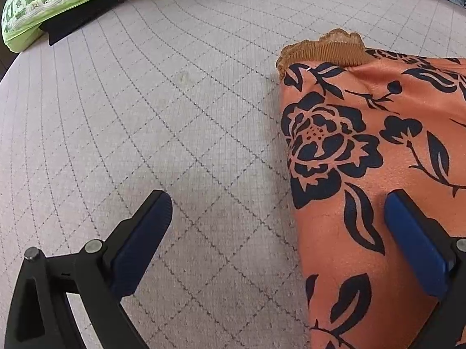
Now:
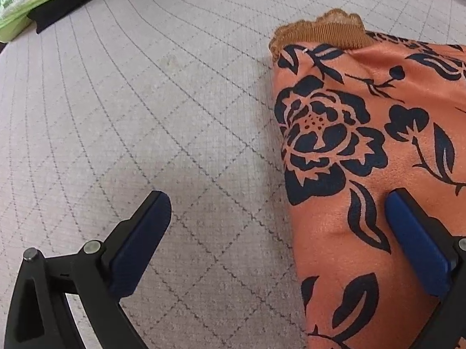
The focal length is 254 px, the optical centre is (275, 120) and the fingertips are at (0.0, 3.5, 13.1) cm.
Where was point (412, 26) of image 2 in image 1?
[413, 40]
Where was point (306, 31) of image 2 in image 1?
[309, 50]
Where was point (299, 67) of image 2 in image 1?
[303, 84]
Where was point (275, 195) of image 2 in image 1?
[282, 203]
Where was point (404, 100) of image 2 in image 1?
[399, 113]
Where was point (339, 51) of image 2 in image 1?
[340, 69]
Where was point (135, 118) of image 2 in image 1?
[151, 131]
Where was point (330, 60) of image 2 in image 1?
[331, 78]
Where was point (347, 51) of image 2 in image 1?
[347, 69]
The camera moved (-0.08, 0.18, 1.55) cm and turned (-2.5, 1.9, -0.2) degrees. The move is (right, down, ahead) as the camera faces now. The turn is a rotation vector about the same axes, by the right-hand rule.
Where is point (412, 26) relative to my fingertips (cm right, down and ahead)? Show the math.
In image 1: (413, 40)
Lens distortion: too large to triangulate
Depth by eye: about 26.9 cm
Right of the camera: about 17.1 cm
Down from the camera: about -11.7 cm
From the fingertips = (right, down, depth) - fingertips = (17.1, -11.7, 26.9) - (0.0, 3.5, 13.1) = (17.1, -15.2, 13.8) cm
Between the fingers? no
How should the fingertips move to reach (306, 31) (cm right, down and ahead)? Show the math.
In image 1: (309, 50)
Lens distortion: small
With the camera's turn undone = (309, 50) rotated by (2.5, -1.9, 0.2) degrees = (301, 38)
Shift in y = 38 - 31 = 7 px, too small to triangulate
Depth by eye: about 16.9 cm
Right of the camera: about 2.1 cm
Down from the camera: about -6.2 cm
From the fingertips = (right, down, depth) - fingertips = (2.1, -6.2, 16.9) - (0.0, 3.5, 13.1) = (2.1, -9.7, 3.8) cm
Between the fingers? no
